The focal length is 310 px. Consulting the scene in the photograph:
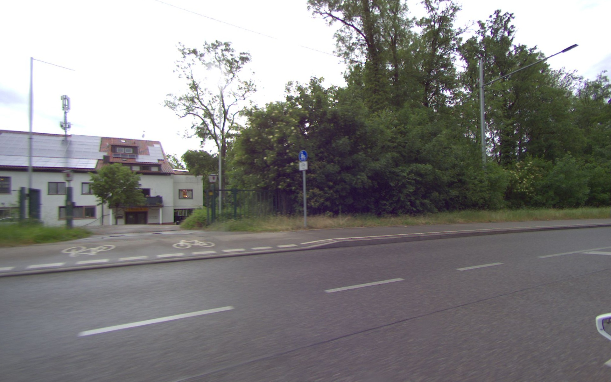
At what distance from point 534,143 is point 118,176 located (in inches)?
1562

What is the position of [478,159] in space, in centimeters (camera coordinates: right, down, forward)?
(1093, -211, 2004)

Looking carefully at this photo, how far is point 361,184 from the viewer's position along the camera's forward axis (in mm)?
14603

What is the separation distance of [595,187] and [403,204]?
21.7 meters

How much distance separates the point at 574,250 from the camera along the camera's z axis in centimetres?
807

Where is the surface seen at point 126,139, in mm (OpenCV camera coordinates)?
(-32001, -9150, 55196)

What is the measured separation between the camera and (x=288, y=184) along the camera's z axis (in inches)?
589

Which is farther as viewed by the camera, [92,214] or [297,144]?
[92,214]

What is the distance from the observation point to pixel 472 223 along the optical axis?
13740 millimetres

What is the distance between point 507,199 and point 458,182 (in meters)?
11.6

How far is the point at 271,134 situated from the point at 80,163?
3755 cm

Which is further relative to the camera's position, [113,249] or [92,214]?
[92,214]

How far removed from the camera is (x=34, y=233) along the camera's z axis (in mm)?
8180

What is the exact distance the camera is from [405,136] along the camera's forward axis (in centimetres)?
1876

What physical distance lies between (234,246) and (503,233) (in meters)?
9.55

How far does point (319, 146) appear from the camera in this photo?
15.1 m

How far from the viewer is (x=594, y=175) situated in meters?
26.9

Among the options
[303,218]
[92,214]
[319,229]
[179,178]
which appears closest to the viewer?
[319,229]

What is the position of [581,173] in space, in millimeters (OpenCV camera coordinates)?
(22510, -1599, 25755)

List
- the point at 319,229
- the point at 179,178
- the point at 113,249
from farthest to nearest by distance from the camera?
1. the point at 179,178
2. the point at 319,229
3. the point at 113,249

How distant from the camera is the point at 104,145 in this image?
165 feet

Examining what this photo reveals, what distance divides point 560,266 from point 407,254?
2.96 meters

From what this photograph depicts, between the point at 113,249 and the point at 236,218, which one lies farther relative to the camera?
the point at 236,218
